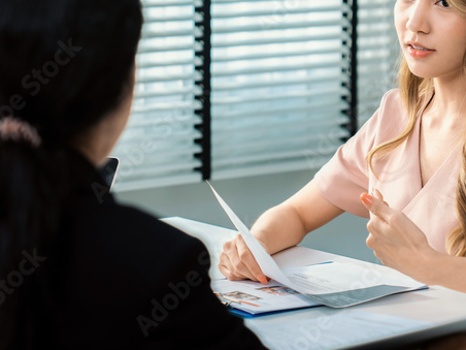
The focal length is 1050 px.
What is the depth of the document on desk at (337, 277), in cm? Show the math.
Opposite edges: (207, 181), (427, 287)
Real size ≈ 36.6 cm
Size in pixels = sqrt((427 - 207)^2 + (287 - 181)^2) = 244 px
Depth = focal length * real size / size in pixels = 1050 * 36.6 / 244 = 157.5 cm
